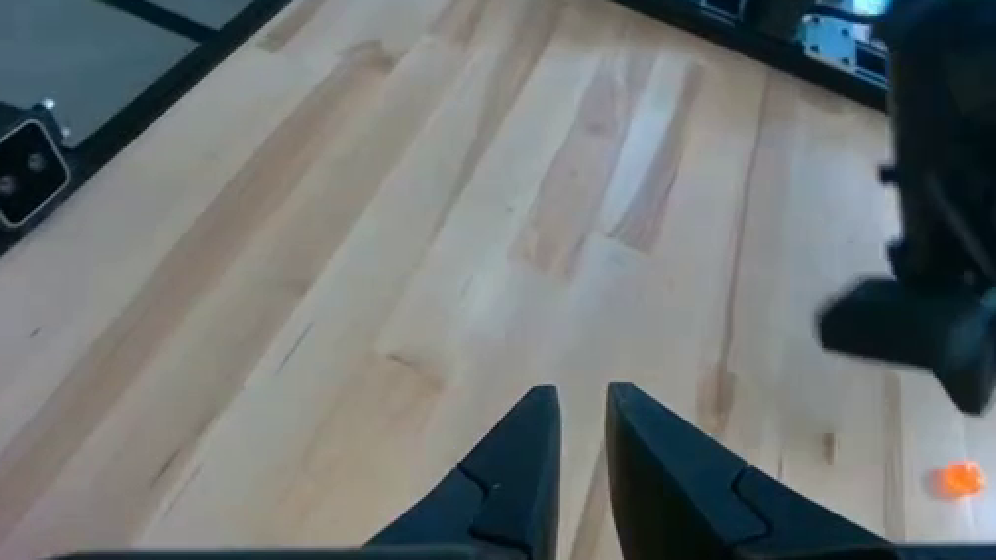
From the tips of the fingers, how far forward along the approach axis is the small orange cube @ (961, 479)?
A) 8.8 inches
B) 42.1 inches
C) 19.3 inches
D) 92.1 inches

A

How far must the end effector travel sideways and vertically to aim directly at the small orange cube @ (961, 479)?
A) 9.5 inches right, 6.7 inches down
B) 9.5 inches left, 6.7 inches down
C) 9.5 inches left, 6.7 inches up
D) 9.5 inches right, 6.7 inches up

A

